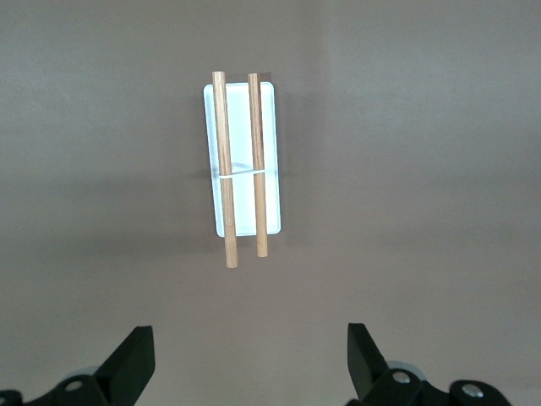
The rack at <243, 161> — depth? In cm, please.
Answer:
Close to 51.8 cm.
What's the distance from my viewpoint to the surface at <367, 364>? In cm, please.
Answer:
11.5 cm, roughly.
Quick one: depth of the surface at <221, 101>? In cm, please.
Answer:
Estimated at 37.2 cm.
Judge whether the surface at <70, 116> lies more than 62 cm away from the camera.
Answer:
no
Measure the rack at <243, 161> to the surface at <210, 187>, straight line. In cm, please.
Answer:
Straight line: 7.0 cm.
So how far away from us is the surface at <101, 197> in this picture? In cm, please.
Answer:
Somewhere near 52.2 cm.
